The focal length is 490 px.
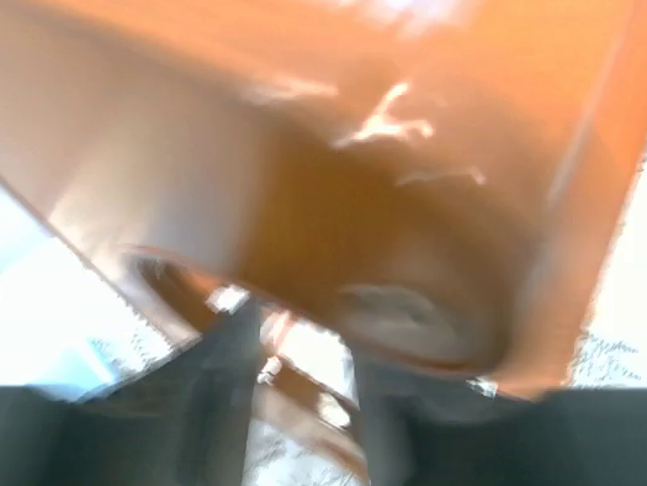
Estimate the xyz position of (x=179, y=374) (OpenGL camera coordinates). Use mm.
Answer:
(-26, -23, -85)

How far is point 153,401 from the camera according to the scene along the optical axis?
69mm

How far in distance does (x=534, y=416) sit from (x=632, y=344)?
361mm

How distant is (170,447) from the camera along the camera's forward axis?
48mm

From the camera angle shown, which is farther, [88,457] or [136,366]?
[136,366]

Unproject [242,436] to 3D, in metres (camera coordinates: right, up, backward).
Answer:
(-0.016, -0.039, -0.096)

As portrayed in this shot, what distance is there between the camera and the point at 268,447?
1.002 ft

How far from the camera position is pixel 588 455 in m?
0.031

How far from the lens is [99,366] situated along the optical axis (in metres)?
0.323

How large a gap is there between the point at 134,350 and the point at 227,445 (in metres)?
0.287

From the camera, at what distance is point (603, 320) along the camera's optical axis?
0.339 meters

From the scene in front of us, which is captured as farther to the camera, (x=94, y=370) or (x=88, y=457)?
(x=94, y=370)

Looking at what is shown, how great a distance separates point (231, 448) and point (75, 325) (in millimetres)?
314

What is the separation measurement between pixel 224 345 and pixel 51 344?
0.993 ft

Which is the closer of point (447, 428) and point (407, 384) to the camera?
point (447, 428)

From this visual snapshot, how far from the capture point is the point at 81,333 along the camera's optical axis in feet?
1.121

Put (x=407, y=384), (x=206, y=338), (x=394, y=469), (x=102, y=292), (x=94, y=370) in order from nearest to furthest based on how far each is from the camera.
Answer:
(x=394, y=469) < (x=407, y=384) < (x=206, y=338) < (x=94, y=370) < (x=102, y=292)

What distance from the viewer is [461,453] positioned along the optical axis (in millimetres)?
45

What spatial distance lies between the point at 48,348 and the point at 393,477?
0.350 metres

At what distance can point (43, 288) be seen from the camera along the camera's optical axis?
14.24 inches

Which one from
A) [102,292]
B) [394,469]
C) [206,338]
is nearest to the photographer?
[394,469]

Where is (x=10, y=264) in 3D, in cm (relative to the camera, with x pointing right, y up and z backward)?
(-24.8, -1.7, -37.2)

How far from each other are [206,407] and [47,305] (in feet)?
1.133
